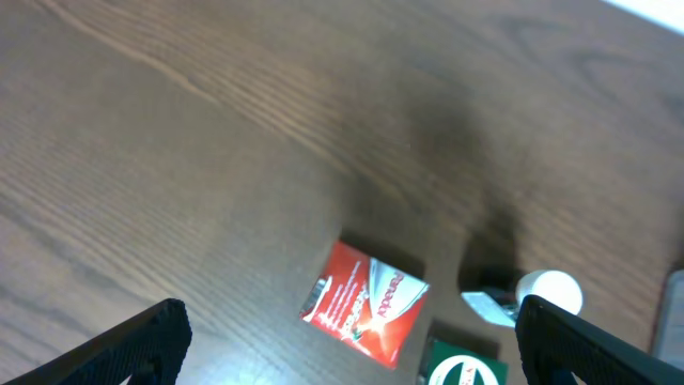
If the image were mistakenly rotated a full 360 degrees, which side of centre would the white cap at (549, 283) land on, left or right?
right
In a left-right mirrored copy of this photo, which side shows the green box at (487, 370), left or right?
left
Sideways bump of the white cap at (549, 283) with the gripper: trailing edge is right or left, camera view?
left
